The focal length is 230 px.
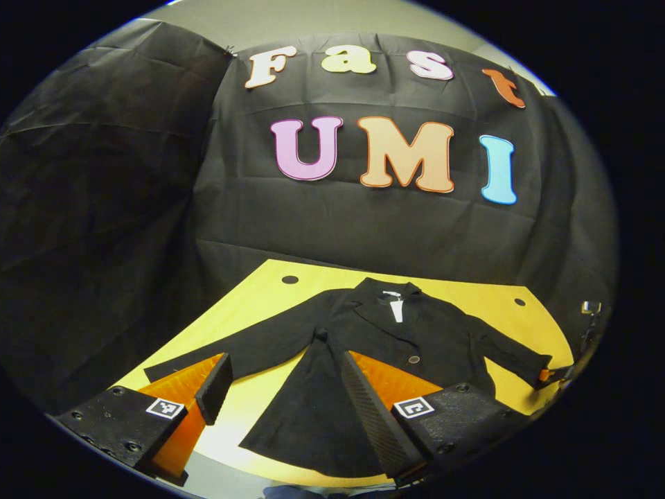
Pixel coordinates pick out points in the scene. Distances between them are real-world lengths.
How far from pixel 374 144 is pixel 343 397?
803mm

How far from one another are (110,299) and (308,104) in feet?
3.490

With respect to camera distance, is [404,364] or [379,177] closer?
[404,364]

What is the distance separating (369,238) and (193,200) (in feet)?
2.598

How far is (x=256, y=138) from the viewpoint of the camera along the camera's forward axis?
0.787 m

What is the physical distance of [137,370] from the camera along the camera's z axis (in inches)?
8.08

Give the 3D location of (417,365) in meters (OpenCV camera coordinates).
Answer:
(0.175, 0.245, 0.343)

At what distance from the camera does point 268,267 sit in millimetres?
691

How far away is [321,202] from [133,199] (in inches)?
26.85

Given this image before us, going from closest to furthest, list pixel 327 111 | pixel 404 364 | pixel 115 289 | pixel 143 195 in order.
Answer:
pixel 404 364, pixel 115 289, pixel 143 195, pixel 327 111

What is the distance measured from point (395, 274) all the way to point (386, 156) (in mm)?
483

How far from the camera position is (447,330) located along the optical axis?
0.442 meters

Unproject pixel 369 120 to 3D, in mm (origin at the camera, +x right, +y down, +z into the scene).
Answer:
(159, -518, 658)

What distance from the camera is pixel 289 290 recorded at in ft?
1.877

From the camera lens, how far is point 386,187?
2.402 feet

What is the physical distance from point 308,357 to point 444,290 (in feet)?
1.691

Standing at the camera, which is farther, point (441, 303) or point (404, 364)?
point (441, 303)

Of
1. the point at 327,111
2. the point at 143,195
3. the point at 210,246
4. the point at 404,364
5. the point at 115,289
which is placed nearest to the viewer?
the point at 404,364

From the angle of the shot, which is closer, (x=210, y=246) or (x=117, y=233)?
(x=117, y=233)

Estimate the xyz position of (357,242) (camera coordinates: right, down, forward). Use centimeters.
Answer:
(9.5, -2.7, 81.2)

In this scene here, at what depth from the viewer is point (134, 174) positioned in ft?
1.476

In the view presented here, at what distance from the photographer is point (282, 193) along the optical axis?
0.834m

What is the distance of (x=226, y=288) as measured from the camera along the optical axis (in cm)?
95.6
